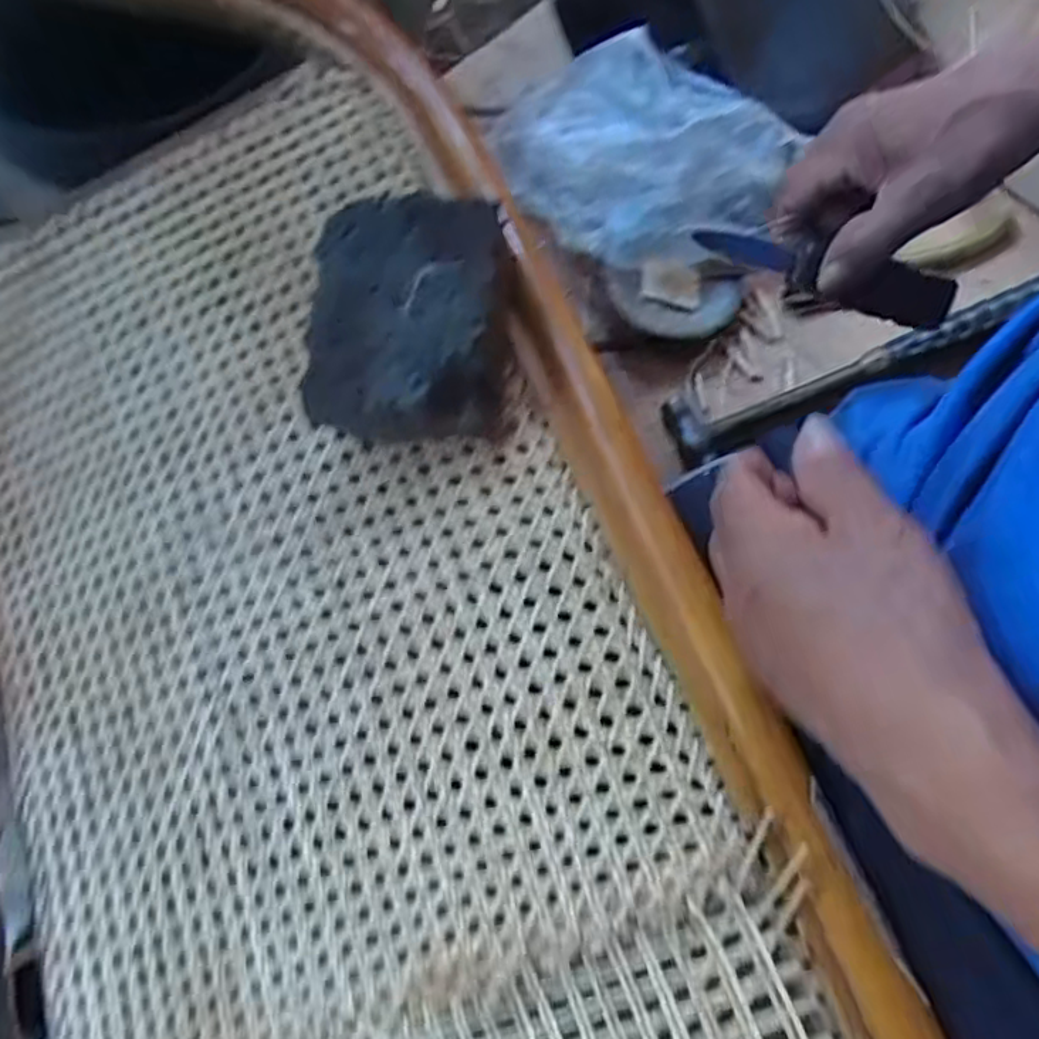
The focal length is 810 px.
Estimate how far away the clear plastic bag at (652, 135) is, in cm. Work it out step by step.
Endpoints: (525, 91), (761, 233)
Actual size ≈ 17.7 cm
Apparent size = sqrt((761 - 525)^2 + (233 - 91)^2) = 275 px
Depth = focal length * actual size / apparent size = 810 * 17.7 / 275 = 52.1 cm
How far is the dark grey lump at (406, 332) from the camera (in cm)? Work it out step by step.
Endpoints: (405, 194), (405, 442)
Actual size ≈ 13.1 cm
Apparent size = 442 - 194 = 248 px
Depth = focal length * actual size / apparent size = 810 * 13.1 / 248 = 42.8 cm
